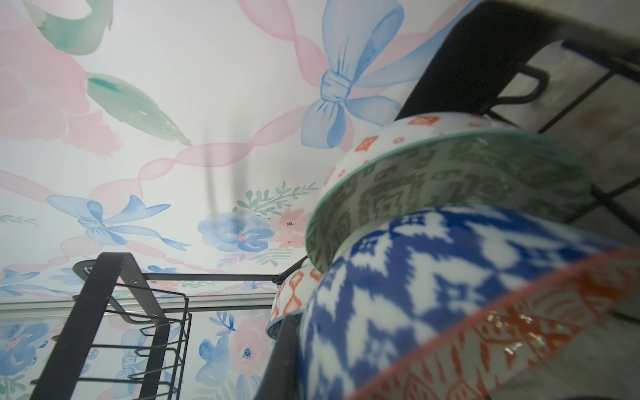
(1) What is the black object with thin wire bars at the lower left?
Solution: A black metal rack
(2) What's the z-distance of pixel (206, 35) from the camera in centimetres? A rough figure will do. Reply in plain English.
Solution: Roughly 17 cm from the viewpoint.
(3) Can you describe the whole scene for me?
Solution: Several colorful patterned bowls sit in a black metal rack, seen from very close and at a tilted angle. Behind them is a pale wall covered in pastel flowers, leaves, ribbons and bows. Another part of the rack, made of black bars and wires, shows at the lower left.
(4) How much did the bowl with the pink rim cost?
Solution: I can't tell its price from a photo.
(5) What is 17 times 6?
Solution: 102
